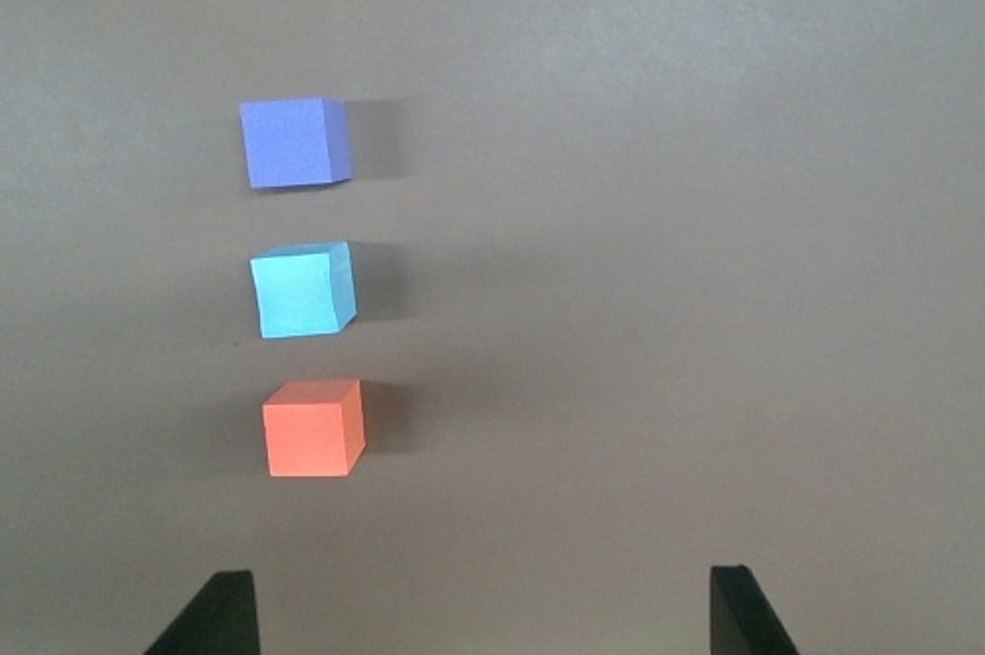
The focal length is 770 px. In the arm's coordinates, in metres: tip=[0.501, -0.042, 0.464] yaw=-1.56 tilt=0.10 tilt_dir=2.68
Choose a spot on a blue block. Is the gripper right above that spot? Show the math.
Blue block: pixel (302, 282)
Spot straight below the gripper: (542, 255)
Offset right in the picture ≈ -0.173 m
Offset up in the picture ≈ -0.009 m
Picture right, in the arm's axes = (cos(yaw), sin(yaw)) = (cos(-1.56), sin(-1.56)) = (0.011, -1.000)
Picture up, in the arm's axes = (-sin(yaw), cos(yaw)) = (1.000, 0.011)
Move = offset right · picture right + offset up · picture up = -0.173 · (0.011, -1.000) + (-0.009) · (1.000, 0.011) = (-0.011, 0.173) m
Target = tip + move = (0.501, -0.042) + (-0.011, 0.173) = (0.490, 0.131) m
Distance to move = √((-0.011)² + 0.173²) = 0.173 m
Lined up (within 0.02 m)? 0.173 ≥ 0.02, so no
